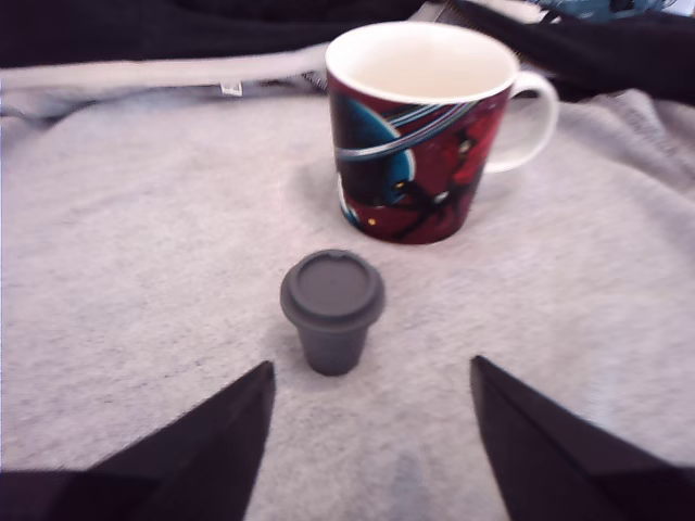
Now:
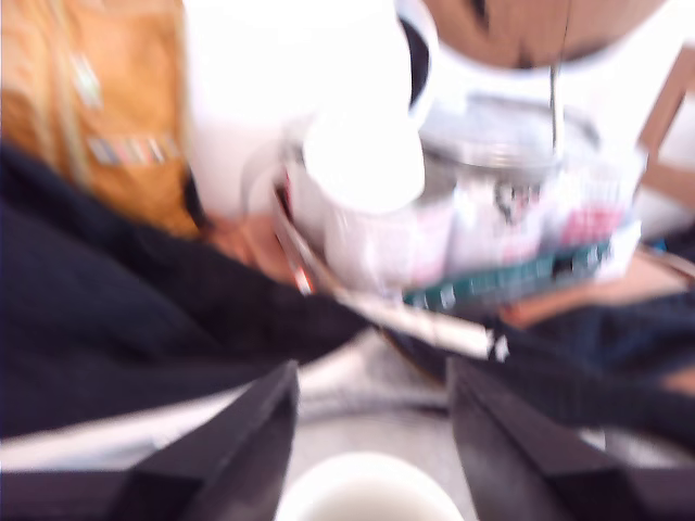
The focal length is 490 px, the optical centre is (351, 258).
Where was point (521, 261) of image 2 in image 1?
out of view
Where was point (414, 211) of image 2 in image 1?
out of view
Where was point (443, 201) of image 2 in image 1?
out of view
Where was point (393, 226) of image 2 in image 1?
out of view
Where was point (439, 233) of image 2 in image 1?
out of view
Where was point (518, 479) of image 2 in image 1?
on the gripper
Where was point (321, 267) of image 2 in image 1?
out of view
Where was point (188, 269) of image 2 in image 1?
out of view
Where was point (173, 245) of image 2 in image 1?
out of view
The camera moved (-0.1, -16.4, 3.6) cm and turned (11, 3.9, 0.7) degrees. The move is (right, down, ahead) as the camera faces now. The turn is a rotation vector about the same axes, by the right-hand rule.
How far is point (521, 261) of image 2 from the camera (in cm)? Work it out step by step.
Same point in image 1: out of view, so can't triangulate
Depth by eye ≈ 50.6 cm
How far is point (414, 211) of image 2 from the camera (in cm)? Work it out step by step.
Same point in image 1: out of view, so can't triangulate
Depth by eye ≈ 42.1 cm
